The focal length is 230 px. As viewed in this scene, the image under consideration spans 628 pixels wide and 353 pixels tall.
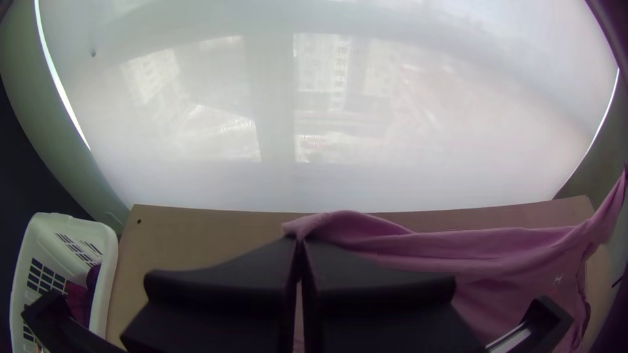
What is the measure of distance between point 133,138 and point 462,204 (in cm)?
100.2

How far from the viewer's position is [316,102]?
394mm

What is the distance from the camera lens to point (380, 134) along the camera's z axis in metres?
0.446

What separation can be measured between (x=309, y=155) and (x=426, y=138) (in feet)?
0.887

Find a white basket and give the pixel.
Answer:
(108,274)

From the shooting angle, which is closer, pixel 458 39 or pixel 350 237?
pixel 350 237

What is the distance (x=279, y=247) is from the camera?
0.081m

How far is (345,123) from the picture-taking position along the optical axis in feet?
1.407

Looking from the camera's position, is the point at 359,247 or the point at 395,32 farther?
the point at 395,32

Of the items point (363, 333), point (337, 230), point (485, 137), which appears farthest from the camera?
point (485, 137)

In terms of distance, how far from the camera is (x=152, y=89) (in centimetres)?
35.0

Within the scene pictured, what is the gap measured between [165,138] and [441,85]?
59.2 cm

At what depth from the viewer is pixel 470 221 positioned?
233mm

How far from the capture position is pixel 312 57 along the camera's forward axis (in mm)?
327

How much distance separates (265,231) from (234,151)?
293 mm

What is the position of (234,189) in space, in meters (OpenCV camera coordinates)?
(-0.167, 0.023, 0.576)

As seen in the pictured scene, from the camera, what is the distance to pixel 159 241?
22.4 centimetres

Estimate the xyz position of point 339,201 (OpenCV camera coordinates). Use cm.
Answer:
(11.1, 5.5, 60.8)
